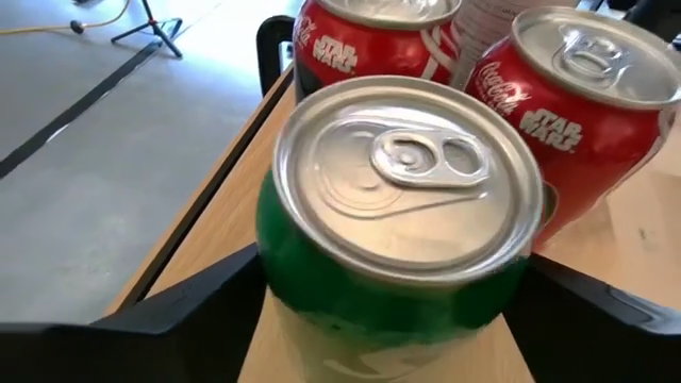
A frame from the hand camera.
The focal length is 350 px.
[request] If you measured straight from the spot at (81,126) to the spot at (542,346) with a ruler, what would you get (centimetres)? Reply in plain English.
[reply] Roughly 184.8 cm.
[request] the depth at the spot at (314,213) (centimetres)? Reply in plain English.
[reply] Around 6.5 cm.
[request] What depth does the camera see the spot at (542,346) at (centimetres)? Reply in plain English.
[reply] Somewhere near 8.0 cm.
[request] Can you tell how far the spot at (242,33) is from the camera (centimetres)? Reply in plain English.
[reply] I'd say 202.2 cm.
